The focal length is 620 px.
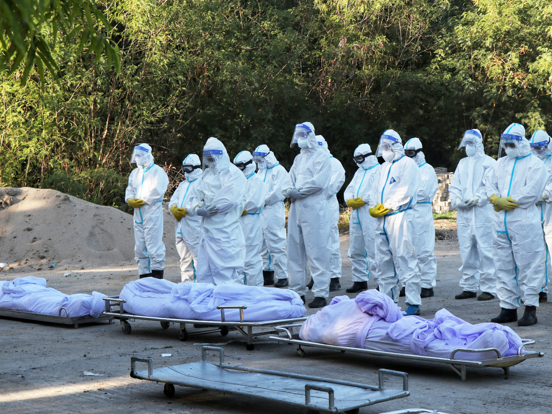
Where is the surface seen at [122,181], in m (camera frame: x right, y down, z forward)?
(-4.57, -0.77, 18.58)

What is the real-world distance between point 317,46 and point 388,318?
67.3 feet

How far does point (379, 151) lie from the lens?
794 centimetres

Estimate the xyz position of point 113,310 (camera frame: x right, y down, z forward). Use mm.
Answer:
(-1806, 1153, 6930)

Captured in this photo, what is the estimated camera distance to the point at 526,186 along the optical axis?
6575 mm

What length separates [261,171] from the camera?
11.1 m

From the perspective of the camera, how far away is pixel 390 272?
7440mm

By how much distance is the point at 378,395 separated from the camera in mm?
3820

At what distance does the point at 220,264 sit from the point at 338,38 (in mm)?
17841

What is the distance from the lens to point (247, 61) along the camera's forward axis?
75.8 ft

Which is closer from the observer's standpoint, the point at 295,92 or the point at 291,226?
the point at 291,226

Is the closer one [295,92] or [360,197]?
[360,197]

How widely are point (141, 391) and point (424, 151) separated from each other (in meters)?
24.8

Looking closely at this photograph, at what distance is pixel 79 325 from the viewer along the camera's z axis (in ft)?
24.1

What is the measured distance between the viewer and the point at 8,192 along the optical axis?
15.1 metres

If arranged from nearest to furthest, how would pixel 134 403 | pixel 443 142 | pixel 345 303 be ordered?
1. pixel 134 403
2. pixel 345 303
3. pixel 443 142

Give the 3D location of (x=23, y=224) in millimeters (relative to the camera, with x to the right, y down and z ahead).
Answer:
(-5751, 404, 14267)

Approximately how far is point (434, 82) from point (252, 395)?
22927 millimetres

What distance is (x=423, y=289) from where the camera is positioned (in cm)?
902

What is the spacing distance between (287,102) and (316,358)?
18.6 metres

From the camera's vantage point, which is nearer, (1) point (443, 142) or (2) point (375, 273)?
(2) point (375, 273)

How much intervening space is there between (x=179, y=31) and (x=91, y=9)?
17.6 meters

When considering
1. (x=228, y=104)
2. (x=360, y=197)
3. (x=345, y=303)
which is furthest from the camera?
(x=228, y=104)
